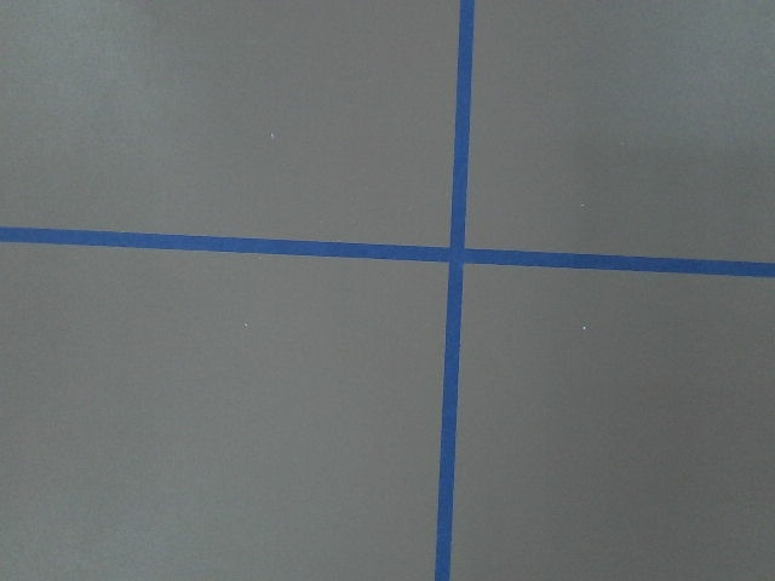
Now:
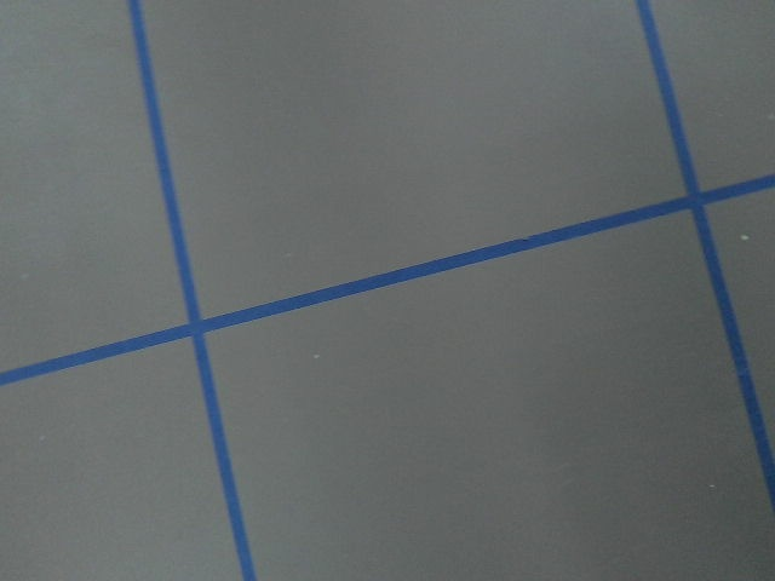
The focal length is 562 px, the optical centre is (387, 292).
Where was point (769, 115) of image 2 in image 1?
out of view
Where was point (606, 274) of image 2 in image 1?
out of view
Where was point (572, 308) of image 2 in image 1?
out of view
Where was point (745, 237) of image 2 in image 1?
out of view
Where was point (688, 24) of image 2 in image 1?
out of view
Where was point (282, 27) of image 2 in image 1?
out of view
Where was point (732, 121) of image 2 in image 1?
out of view
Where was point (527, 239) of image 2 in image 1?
out of view
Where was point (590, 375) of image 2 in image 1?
out of view
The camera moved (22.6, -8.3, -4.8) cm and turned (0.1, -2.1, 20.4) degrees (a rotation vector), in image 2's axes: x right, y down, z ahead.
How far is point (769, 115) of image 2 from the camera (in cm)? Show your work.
Match in image 1: out of view, so can't triangulate
Estimated depth ≈ 42.2 cm
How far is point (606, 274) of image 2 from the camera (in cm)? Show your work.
Match in image 1: out of view, so can't triangulate
Estimated depth ≈ 42.1 cm
